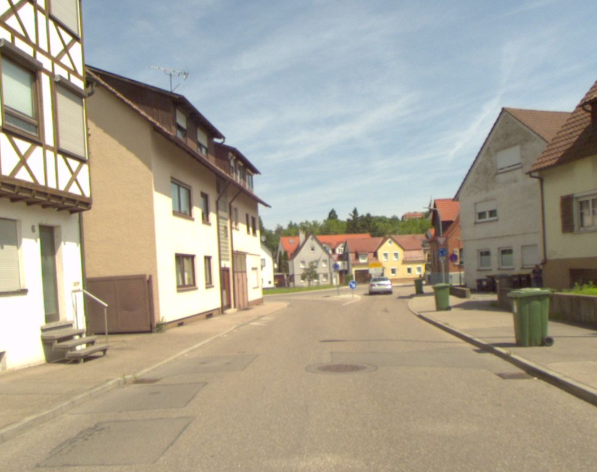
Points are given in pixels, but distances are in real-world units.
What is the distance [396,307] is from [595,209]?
9557mm

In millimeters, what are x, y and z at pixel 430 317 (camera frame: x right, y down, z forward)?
(4527, 2900, 17971)

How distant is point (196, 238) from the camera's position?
20.7 meters

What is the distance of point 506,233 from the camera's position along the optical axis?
31491 millimetres

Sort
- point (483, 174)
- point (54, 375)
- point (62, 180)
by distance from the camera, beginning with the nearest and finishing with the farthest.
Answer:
1. point (54, 375)
2. point (62, 180)
3. point (483, 174)

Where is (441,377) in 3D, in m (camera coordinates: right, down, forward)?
(2.29, 2.32, 8.27)

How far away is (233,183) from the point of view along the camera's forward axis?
2399 centimetres

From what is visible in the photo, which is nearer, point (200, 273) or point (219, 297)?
point (200, 273)

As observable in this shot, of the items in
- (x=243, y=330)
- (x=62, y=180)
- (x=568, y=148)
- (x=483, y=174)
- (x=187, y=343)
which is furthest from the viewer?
(x=483, y=174)

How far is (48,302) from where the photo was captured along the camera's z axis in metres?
10.9

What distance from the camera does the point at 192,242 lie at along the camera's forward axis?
20.1 metres

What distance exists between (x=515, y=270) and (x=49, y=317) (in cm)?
2697

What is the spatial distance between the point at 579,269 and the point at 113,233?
16201mm

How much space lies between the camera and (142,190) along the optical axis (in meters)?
16.7

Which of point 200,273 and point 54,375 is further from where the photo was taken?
point 200,273

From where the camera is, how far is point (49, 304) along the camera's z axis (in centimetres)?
1095

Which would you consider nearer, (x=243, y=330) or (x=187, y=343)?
(x=187, y=343)

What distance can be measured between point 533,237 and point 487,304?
872 cm

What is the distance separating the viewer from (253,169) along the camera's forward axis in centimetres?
3215

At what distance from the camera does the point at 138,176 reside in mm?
16745

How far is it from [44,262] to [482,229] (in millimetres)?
28237

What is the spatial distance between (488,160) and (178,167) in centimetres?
2120

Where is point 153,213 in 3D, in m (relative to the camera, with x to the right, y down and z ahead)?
(-4.77, -0.67, 16.65)
